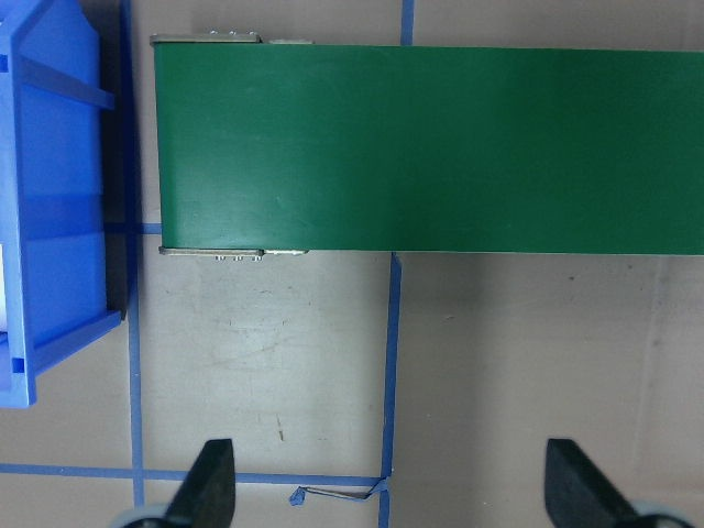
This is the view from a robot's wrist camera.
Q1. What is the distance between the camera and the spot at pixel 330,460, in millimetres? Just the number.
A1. 490

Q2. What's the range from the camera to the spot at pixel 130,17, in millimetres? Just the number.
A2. 432

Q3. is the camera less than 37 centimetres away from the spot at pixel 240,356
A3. No.

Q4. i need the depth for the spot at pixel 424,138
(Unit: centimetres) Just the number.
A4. 38.0

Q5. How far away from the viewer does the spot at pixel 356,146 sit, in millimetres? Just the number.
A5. 380

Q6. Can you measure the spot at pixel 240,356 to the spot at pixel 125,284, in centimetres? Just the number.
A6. 12.3

